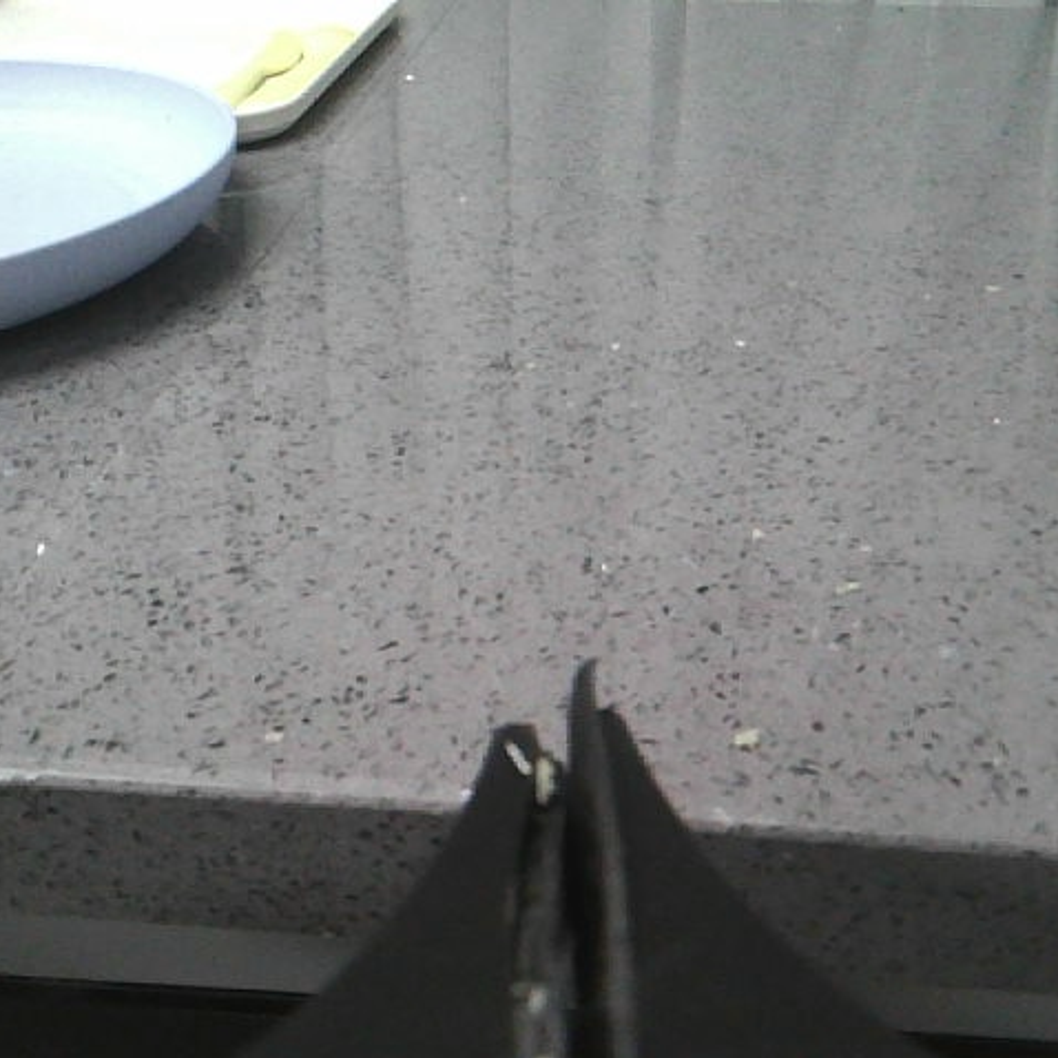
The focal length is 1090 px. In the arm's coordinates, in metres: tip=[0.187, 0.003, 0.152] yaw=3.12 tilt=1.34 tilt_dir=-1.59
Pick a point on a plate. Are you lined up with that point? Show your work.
Plate: pixel (9, 189)
Where the gripper would land if it went straight down: (578, 1042)
Gap right in the image: about -0.190 m
Gap up in the image: about 0.304 m
Image right, in the arm's axes = (cos(yaw), sin(yaw)) = (cos(3.12), sin(3.12)) = (-1.000, 0.022)
Image up, in the arm's axes = (-sin(yaw), cos(yaw)) = (-0.022, -1.000)
Move = gap right * image right + gap up * image up = -0.190 * (-1.000, 0.022) + 0.304 * (-0.022, -1.000) = (0.183, -0.308) m
New position = tip + move = (0.187, 0.003) + (0.183, -0.308) = (0.370, -0.305) m
Length of the move = sqrt(0.183^2 + (-0.308)^2) = 0.358 m
Lined up (within 0.02 m)? 0.358 >= 0.02, so no
